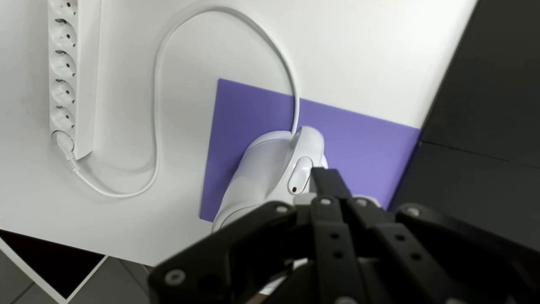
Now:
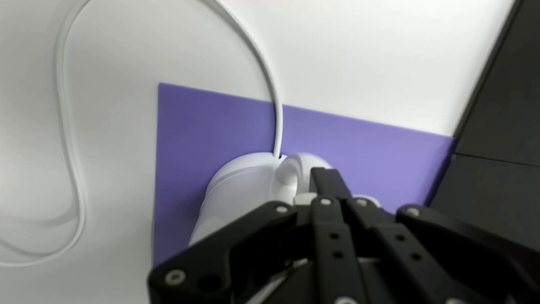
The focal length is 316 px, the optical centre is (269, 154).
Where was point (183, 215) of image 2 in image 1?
[226, 173]
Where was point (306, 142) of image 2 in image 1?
[315, 125]
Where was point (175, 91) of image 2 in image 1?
[229, 85]
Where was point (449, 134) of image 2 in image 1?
[418, 127]
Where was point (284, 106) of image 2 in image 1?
[301, 99]
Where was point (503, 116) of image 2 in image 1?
[456, 116]
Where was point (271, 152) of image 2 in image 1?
[290, 130]
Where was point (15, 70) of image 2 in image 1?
[129, 65]
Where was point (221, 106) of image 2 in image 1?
[258, 96]
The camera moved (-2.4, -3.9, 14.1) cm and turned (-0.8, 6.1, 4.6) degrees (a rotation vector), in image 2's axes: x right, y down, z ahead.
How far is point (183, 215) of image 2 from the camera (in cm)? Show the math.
Match in image 1: (226, 173)
Lens distortion: small
With the camera's turn undone = (226, 173) rotated by (0.8, -6.1, -4.6) degrees = (193, 174)
Parallax in y = 174 − 215 = -41 px
Pixels from centre = 174 − 154 = 20 px
Depth = (focal length × move down − pixels from centre × move ahead) / parallax = (316 × (-3.9) − 20 × 14.1) / (-41) = (-1232.4 − 282) / (-41) = -1514.4 / (-41) = 36.9 cm
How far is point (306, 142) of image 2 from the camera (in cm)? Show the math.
Match in image 1: (315, 125)
Lens distortion: small
With the camera's turn undone = (315, 125) rotated by (0.8, -6.1, -4.6) degrees = (278, 119)
Parallax in x = 278 − 306 = -28 px
Pixels from centre = 278 − 269 = 9 px
Depth = (focal length × move right − pixels from centre × move ahead) / parallax = (316 × (-2.4) − 9 × 14.1) / (-28) = (-758.4 − 126.9) / (-28) = -885.3 / (-28) = 31.6 cm
